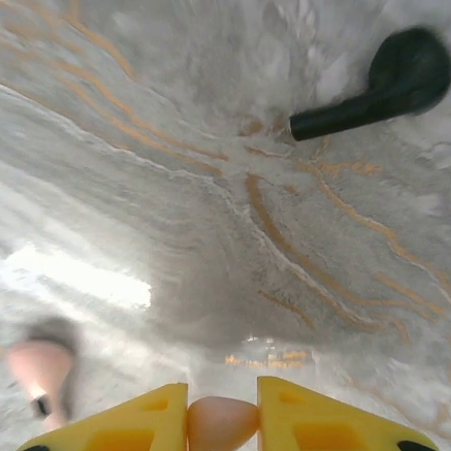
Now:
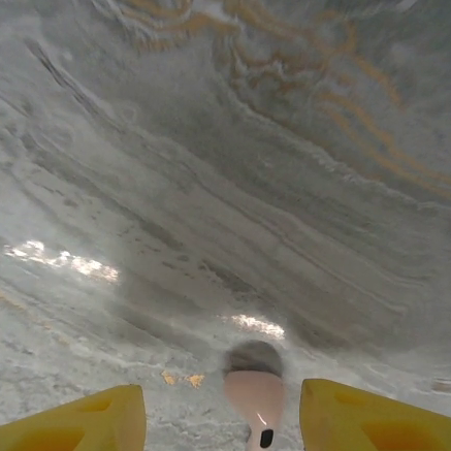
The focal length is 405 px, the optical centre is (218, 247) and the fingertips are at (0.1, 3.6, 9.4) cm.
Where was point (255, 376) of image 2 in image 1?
[40, 346]
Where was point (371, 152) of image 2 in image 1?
[114, 120]
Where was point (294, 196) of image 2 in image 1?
[50, 166]
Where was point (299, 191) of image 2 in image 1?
[56, 161]
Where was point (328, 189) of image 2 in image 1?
[83, 159]
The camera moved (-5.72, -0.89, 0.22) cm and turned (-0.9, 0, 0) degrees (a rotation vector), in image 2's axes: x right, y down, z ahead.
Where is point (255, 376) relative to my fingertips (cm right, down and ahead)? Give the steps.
In image 1: (40, 346)
Lens distortion: small
Corrected for the turn = (40, 346) rotated by (0.9, 0, 0) degrees = (41, 339)
Shift in x = 41 − 255 = -214 px
Pixels from centre = 41 − 218 = -177 px
Depth = (focal length × move right − pixels from centre × move ahead) / shift = (405 × (-5.72) − (-177) × 0.22) / (-214) = (-2316.6 − (-38.94)) / (-214) = -2277.66 / (-214) = 10.6 cm
Right of the camera = (x − centre x) × depth / focal length = (255 − 218) × 10.6 / 405 = 1.0 cm
Down from the camera = (y − centre y) × depth / focal length = (376 − 247) × 10.6 / 405 = 3.4 cm
Offset = (right, down, depth) − fingertips = (1.0, 3.4, 10.6) − (0.1, 3.6, 9.4) = (0.9, -0.2, 1.2) cm
Between the fingers? maybe
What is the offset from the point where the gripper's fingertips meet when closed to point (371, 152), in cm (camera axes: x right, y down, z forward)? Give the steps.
In image 1: (114, 120)
Lens distortion: small
Corrected for the turn = (114, 120) rotated by (0.9, 0, 0) degrees = (113, 113)
Shift in x = 113 − 371 = -258 px
Pixels from centre = 113 − 218 = -105 px
Depth = (focal length × move right − pixels from centre × move ahead) / shift = (405 × (-5.72) − (-105) × 0.22) / (-258) = (-2316.6 − (-23.1)) / (-258) = -2293.5 / (-258) = 8.9 cm
Right of the camera = (x − centre x) × depth / focal length = (371 − 218) × 8.9 / 405 = 3.4 cm
Down from the camera = (y − centre y) × depth / focal length = (152 − 247) × 8.9 / 405 = -2.1 cm
Offset = (right, down, depth) − fingertips = (3.4, -2.1, 8.9) − (0.1, 3.6, 9.4) = (3.3, -5.7, -0.5) cm
Between the fingers? no
